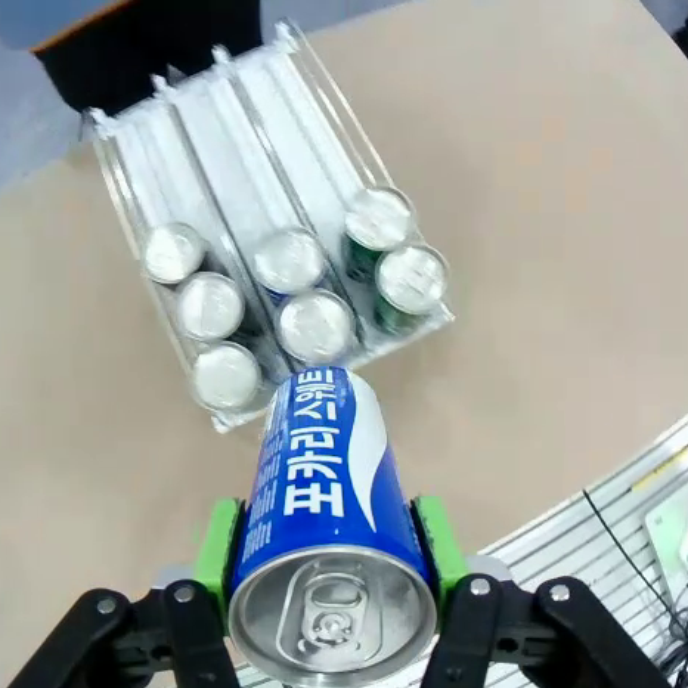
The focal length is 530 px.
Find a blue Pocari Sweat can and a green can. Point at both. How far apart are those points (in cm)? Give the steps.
Blue Pocari Sweat can: at (334, 611), depth ≈ 11.1 cm
Green can: at (412, 272), depth ≈ 37.0 cm
Difference across the image ≈ 13.0 cm
Depth difference = 37.0 - 11.1 = 25.9 cm
Distance = √(difference across the image² + depth difference²) = √(13.0² + 25.9²) = 29.0 cm
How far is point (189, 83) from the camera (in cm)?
53.4
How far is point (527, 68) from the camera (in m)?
0.539
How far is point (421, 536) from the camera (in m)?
0.132
